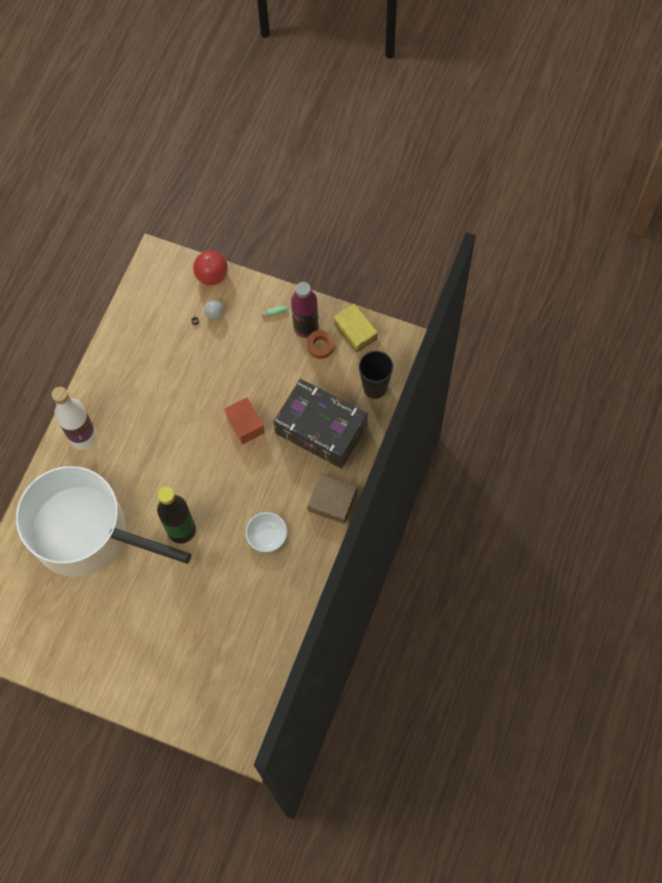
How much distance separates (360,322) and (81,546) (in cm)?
75.5

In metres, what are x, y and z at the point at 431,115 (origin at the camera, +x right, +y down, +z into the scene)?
(0.292, -0.946, 3.686)

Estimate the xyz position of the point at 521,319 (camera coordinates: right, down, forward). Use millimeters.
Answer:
(519, -332, 3449)

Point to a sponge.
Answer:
(355, 328)

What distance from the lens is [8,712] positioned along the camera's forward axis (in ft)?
10.16

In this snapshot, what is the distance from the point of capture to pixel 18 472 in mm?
3317

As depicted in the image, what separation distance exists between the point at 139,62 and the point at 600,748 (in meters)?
2.34

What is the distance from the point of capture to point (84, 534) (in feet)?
8.52

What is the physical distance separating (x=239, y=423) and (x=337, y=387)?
0.759 ft

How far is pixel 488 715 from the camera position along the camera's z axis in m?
3.07

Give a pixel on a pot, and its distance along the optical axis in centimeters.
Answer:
(78, 523), 260.6 centimeters

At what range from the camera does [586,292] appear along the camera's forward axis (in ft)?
11.40

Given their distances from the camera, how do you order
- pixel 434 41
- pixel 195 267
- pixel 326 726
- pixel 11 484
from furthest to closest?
pixel 434 41 → pixel 11 484 → pixel 326 726 → pixel 195 267

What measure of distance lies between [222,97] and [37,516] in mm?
1635

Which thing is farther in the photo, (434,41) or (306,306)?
(434,41)

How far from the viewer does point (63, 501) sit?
2.62 meters

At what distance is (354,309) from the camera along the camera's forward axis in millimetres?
2738

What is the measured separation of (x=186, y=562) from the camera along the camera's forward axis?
243.7 centimetres

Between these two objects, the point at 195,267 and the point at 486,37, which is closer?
the point at 195,267
